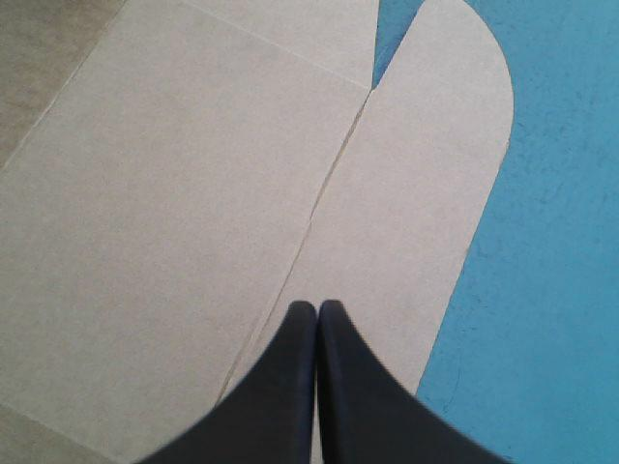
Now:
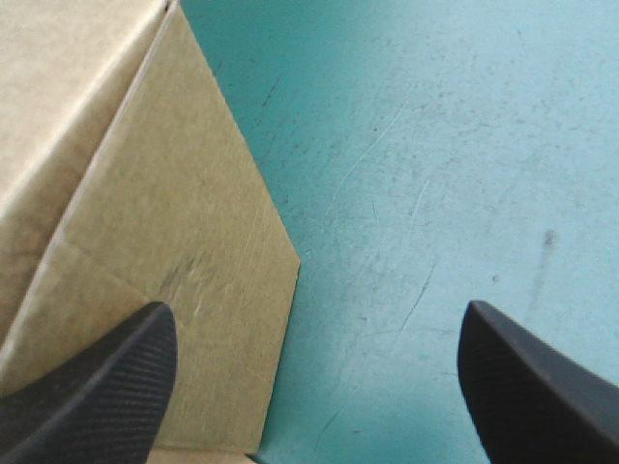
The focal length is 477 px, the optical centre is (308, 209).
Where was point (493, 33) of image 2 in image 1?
out of view
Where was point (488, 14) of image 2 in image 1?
out of view
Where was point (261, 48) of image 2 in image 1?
out of view
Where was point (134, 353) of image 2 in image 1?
on the gripper
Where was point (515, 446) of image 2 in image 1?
on the gripper
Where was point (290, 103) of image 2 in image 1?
out of view
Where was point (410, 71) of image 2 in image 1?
out of view
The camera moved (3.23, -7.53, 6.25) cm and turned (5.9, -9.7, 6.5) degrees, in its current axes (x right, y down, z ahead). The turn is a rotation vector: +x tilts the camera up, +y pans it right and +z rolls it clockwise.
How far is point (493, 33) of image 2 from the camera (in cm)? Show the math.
Match in image 1: out of view, so can't triangulate
Depth by eye ≈ 32.3 cm
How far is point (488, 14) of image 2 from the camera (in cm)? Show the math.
Match in image 1: out of view, so can't triangulate
Depth by eye ≈ 32.9 cm
